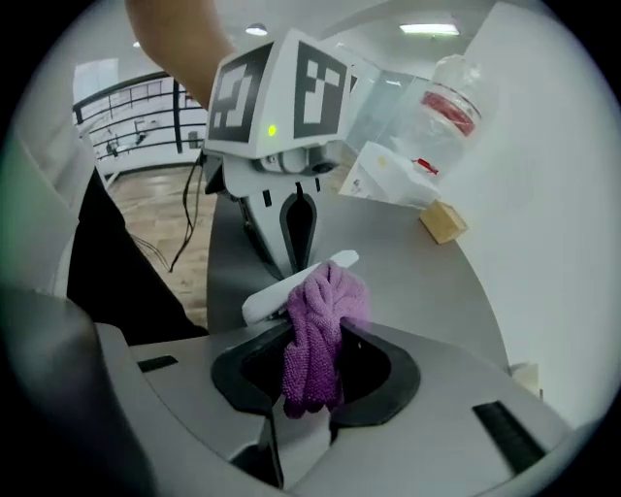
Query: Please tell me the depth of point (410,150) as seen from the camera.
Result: ~0.42 m
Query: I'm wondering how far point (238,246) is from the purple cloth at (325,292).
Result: ~0.13 m
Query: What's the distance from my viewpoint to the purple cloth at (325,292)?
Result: ~0.10 m
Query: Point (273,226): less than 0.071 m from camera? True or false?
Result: False
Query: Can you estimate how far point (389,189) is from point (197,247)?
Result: ~1.15 m
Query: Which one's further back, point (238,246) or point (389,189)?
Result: Point (389,189)
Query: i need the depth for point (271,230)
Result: ~0.12 m
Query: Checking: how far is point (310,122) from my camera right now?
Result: ~0.07 m
